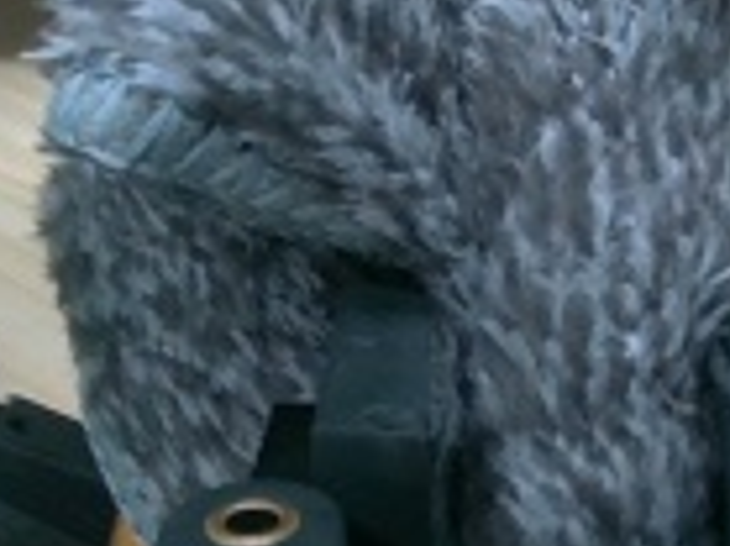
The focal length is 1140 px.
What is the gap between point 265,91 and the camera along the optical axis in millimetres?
88

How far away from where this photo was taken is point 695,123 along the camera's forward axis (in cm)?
8.5

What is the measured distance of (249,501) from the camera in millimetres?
74

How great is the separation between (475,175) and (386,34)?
0.047ft

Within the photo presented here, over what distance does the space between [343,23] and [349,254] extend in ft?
0.061

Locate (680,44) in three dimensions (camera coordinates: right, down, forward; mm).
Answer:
(24, -18, 86)

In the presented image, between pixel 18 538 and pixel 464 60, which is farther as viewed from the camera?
pixel 18 538

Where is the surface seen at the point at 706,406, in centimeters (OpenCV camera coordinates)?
(2.5, 1.0, 8.2)

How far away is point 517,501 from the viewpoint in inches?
3.12

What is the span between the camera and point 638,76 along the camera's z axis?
3.35 inches

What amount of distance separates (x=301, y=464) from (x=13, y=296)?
0.187 meters

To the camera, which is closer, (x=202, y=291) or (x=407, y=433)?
(x=407, y=433)

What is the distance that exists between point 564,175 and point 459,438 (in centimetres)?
2.1

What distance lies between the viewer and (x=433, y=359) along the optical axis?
83 millimetres

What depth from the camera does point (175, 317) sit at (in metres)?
0.098

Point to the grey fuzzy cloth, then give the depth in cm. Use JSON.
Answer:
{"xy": [496, 34], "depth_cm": 8.8}

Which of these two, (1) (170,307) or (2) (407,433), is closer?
(2) (407,433)

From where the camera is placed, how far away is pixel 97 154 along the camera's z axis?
0.294 ft
